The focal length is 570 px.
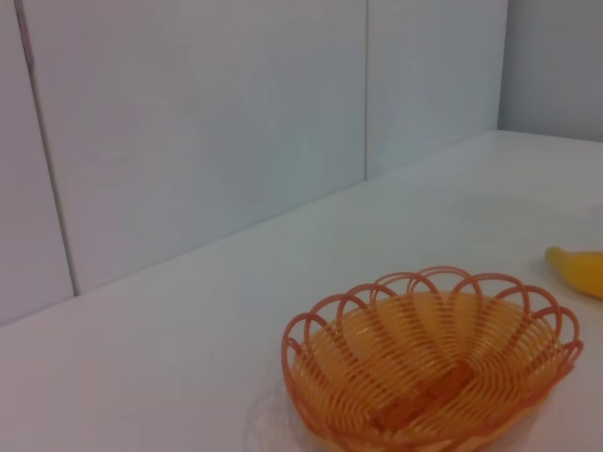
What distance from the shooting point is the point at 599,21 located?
801 millimetres

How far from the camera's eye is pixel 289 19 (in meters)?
0.536

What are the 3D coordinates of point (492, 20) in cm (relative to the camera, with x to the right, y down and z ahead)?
(28.5, -30.2, 83.9)

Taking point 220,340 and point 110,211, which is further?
point 110,211

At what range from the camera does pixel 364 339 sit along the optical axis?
1.090 feet

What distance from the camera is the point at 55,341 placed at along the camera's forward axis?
0.394m

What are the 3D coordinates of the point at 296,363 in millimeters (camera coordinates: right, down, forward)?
(1, 70, 297)

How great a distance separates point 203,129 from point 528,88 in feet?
2.004

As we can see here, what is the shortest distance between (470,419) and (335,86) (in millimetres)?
403

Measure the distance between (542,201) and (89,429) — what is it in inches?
19.49

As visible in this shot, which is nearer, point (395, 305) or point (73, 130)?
point (395, 305)

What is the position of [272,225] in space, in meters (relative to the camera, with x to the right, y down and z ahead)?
(-0.022, -0.003, 0.573)

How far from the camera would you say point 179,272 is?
1.587 ft

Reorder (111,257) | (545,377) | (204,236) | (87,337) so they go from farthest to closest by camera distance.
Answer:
(204,236), (111,257), (87,337), (545,377)

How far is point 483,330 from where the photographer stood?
351 mm

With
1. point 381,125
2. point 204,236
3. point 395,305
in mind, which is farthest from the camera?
point 381,125

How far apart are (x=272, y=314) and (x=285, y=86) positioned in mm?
240

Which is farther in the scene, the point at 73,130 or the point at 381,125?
the point at 381,125

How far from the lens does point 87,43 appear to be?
39.9 cm

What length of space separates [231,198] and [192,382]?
0.225 meters

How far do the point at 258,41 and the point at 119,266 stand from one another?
0.758 feet

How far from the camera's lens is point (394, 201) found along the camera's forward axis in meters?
0.631

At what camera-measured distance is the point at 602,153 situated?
0.773m
